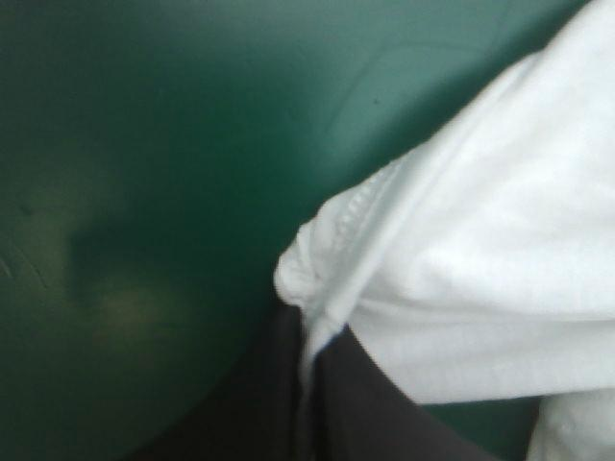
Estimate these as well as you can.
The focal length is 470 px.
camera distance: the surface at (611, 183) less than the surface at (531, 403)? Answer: yes
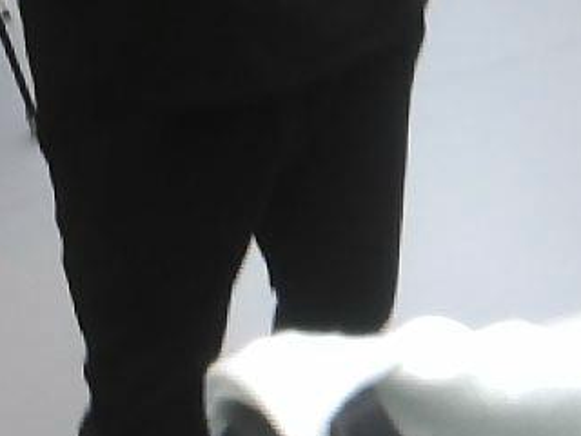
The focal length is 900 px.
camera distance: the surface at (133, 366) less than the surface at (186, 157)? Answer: no
